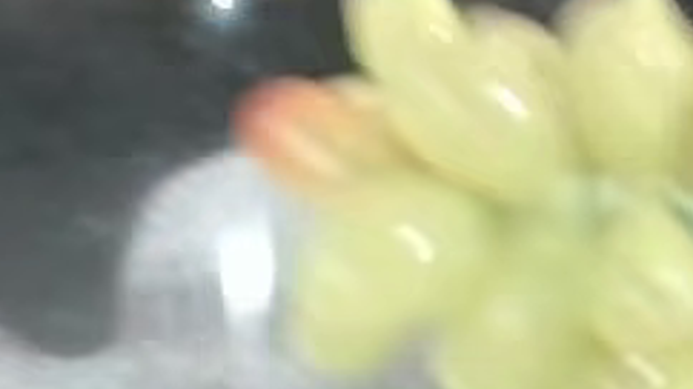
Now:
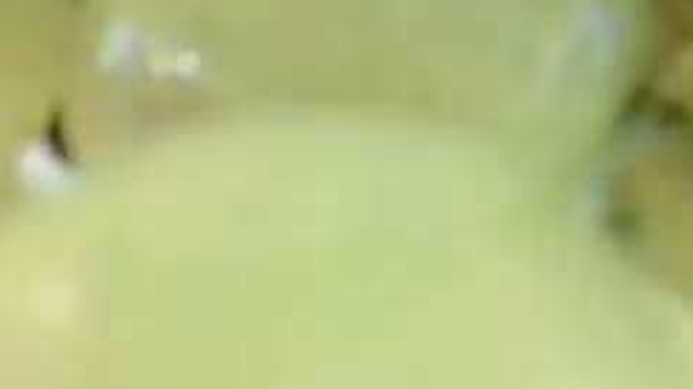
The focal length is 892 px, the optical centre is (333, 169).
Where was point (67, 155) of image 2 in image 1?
moved
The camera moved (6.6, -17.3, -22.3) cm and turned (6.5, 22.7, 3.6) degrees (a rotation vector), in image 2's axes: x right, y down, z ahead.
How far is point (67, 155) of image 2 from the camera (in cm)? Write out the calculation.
In image 1: it moved, so can't triangulate
Estimated depth: about 6.9 cm
